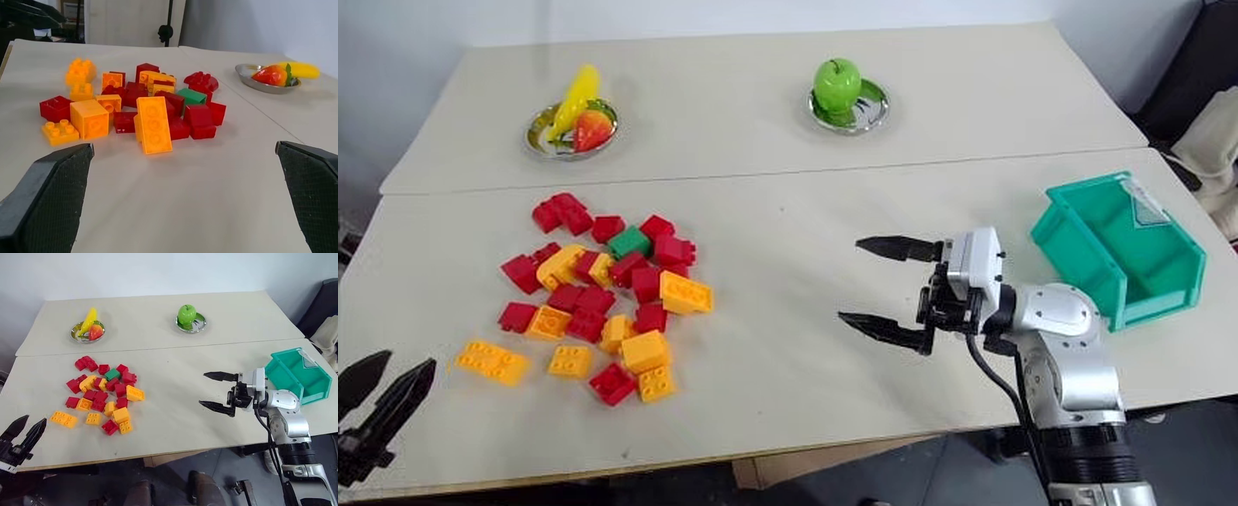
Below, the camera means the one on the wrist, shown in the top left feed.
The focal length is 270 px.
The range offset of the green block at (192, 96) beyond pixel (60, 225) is 32.8 cm.
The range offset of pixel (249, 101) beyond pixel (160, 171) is 21.3 cm.
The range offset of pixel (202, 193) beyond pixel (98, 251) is 6.9 cm.
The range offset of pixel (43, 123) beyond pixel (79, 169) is 24.8 cm.
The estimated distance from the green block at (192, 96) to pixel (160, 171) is 15.4 cm.
